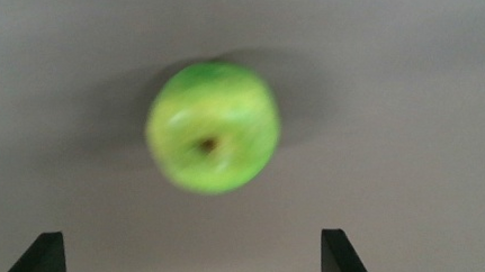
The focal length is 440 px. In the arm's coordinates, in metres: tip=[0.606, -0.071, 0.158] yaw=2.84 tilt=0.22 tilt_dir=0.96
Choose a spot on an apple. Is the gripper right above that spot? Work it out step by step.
Apple: at (213, 120)
Going straight down, the gripper lands at: (213, 126)
Error right in the picture ~ 0.000 m
Error up in the picture ~ 0.003 m
Picture right, in the arm's axes = (cos(yaw), sin(yaw)) = (cos(2.84), sin(2.84)) = (-0.955, 0.297)
Picture up, in the arm's axes = (-sin(yaw), cos(yaw)) = (-0.297, -0.955)
Move = error right * picture right + error up * picture up = 0.000 * (-0.955, 0.297) + 0.003 * (-0.297, -0.955) = (-0.001, -0.003) m
New position = tip + move = (0.606, -0.071) + (-0.001, -0.003) = (0.605, -0.074) m
Distance to move = sqrt((-0.001)**2 + (-0.003)**2) = 0.003 m
Lined up (within 0.02 m)? 0.003 < 0.02, so yes
